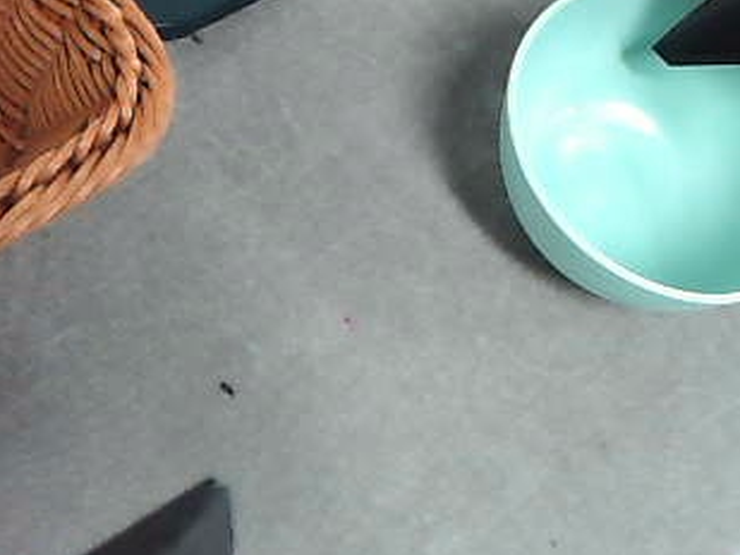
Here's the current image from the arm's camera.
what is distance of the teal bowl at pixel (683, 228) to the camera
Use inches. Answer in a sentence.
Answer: The camera is separated from the teal bowl at pixel (683, 228) by 15.2 in.
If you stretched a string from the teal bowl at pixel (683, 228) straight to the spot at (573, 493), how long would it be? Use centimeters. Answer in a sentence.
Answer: distance from the teal bowl at pixel (683, 228) to the spot at (573, 493) is roughly 10.7 cm
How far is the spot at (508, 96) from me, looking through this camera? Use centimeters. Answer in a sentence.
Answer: The spot at (508, 96) is at a depth of 34.0 cm.
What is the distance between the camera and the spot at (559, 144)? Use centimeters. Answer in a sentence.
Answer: Along the camera's viewing axis, the spot at (559, 144) is 40.0 cm out.
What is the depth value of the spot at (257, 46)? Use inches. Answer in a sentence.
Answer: Measured from the camera, the spot at (257, 46) is 15.2 in away.
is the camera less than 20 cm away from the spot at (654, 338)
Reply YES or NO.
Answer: NO
